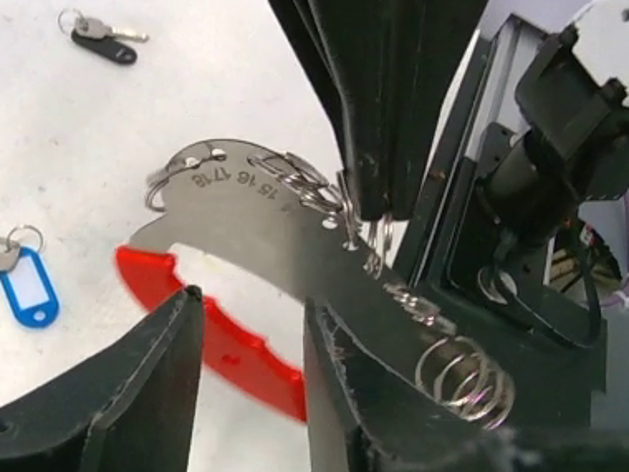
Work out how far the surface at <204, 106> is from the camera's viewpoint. 0.455 m
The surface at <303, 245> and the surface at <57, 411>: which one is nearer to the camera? the surface at <57, 411>
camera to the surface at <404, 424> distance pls 0.078 m
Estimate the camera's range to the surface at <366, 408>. 0.084 m
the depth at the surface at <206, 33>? 0.504 m
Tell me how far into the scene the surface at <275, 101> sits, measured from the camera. 0.486 m
